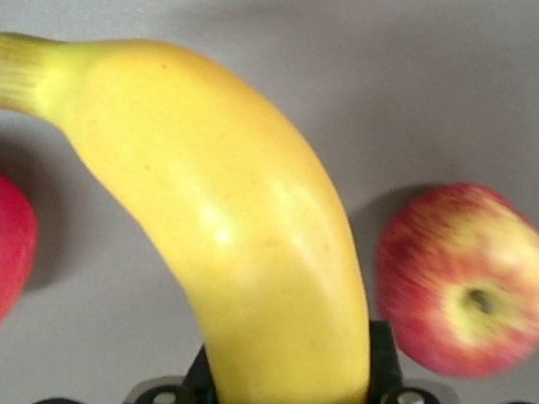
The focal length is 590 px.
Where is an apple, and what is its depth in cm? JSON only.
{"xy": [466, 274], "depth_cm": 21.4}
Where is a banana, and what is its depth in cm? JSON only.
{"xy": [220, 181], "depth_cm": 10.7}
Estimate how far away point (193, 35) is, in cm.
24.8
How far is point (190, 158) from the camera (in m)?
0.11
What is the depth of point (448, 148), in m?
0.27
